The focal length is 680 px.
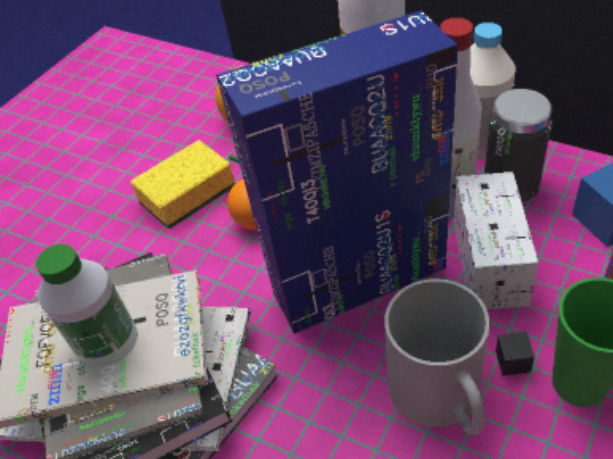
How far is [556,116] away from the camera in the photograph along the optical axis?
46.28 inches

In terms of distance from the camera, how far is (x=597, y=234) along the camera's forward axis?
72.9 centimetres

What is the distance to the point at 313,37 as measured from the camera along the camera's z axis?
4.388 feet

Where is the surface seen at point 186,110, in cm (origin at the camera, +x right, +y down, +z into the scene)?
(-16.3, -16.3, 96.9)

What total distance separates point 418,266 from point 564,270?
0.160 meters

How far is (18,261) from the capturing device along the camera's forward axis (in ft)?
2.670

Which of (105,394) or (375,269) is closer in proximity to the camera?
(105,394)

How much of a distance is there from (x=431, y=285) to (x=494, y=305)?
0.128 metres

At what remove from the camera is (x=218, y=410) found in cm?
59.6

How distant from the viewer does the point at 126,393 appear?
0.594m

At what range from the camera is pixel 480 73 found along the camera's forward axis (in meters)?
0.755

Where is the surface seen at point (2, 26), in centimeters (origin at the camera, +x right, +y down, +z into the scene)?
(-102.8, -69.1, 247.8)

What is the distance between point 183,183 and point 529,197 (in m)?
0.401

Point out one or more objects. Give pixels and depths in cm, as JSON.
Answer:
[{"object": "box", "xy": [494, 240], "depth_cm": 65.6}, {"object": "book", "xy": [80, 386], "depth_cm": 60.3}, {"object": "block", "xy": [515, 353], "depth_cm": 61.9}]

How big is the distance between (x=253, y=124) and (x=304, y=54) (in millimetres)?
78

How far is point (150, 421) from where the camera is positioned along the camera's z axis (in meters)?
0.586
